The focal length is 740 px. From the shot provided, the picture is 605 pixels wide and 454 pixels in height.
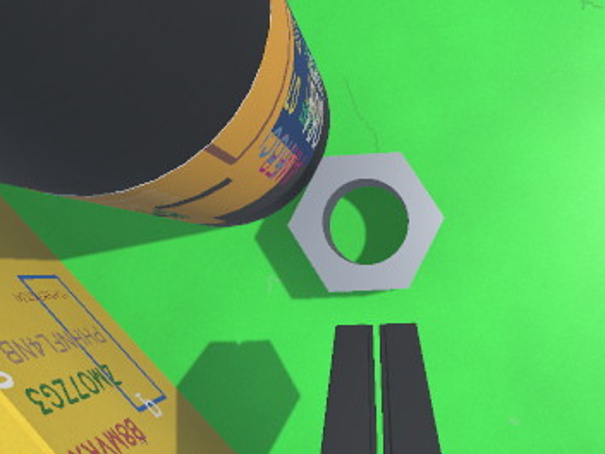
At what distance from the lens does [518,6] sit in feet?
0.614

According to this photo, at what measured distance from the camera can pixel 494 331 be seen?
184mm

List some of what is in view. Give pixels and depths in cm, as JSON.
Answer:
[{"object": "nut", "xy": [329, 195], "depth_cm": 17.4}]

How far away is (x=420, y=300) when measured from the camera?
0.187 meters

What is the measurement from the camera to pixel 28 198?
203 mm

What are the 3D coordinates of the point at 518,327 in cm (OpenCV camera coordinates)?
(5.4, 2.5, 18.3)

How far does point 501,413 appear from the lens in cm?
18.2

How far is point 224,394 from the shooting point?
0.193 metres

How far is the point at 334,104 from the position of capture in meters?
0.193

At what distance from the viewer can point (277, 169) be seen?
0.505ft
